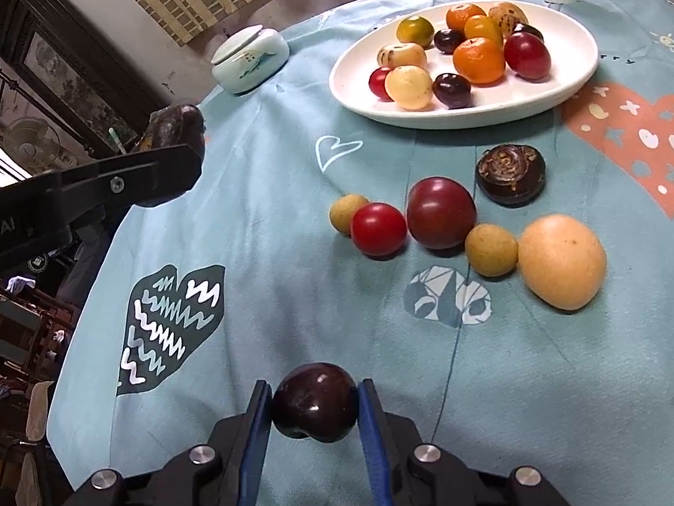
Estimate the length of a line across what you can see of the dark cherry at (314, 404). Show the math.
Real size ≈ 2.6 cm
Edge pixels: (310, 438), (321, 362)
Apparent size = √((321 − 310)² + (438 − 362)²) = 77 px
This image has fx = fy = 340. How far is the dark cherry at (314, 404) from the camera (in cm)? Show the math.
Distance = focal length × real size ÷ apparent size = 340 × 2.6 ÷ 77 = 11.5 cm
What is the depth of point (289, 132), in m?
0.320
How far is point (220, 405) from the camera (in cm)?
21.0
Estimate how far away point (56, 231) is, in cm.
6.3
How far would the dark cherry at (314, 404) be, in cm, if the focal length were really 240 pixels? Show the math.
Distance = focal length × real size ÷ apparent size = 240 × 2.6 ÷ 77 = 8.1 cm
